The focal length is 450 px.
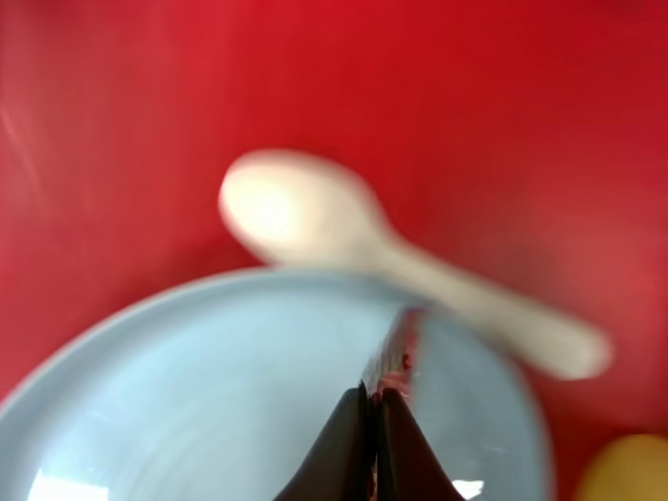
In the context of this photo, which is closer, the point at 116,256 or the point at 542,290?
the point at 116,256

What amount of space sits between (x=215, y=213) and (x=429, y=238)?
0.241 feet

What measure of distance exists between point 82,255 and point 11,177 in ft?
0.089

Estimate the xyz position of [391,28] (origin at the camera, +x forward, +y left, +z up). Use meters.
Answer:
(0.150, -0.020, 0.074)

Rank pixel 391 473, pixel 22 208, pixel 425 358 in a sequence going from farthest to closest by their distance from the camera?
pixel 425 358
pixel 22 208
pixel 391 473

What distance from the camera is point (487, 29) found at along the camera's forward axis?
0.157 meters

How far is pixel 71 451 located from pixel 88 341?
0.115 ft

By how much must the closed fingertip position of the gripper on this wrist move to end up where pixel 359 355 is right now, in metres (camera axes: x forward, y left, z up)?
(0.064, -0.001, -0.003)

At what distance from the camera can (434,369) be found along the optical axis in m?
0.165

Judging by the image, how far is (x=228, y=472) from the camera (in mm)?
152

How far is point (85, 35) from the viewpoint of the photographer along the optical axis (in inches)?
5.19

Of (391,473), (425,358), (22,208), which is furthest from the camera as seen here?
(425,358)

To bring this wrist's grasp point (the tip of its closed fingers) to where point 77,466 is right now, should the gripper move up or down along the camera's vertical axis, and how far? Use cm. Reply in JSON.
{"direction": "down", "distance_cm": 3.1}

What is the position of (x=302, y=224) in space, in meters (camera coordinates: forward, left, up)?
(0.147, 0.010, 0.008)

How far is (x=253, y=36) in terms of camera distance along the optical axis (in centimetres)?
14.1

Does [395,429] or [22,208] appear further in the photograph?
[22,208]

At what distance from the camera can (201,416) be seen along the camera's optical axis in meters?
0.149

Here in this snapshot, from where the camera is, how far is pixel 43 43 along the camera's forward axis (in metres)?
0.130

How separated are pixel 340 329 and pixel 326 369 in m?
0.015

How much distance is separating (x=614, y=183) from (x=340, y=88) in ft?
0.392

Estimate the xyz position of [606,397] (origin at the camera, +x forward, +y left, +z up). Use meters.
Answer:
(0.187, -0.120, -0.065)

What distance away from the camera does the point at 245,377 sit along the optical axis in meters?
0.151

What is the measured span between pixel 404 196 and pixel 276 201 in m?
0.044

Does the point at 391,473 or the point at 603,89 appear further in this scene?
the point at 603,89

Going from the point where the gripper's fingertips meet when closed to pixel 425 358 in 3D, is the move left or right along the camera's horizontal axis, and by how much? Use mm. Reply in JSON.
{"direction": "right", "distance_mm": 25}

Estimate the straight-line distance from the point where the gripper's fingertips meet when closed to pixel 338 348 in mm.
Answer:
62

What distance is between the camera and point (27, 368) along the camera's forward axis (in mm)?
138
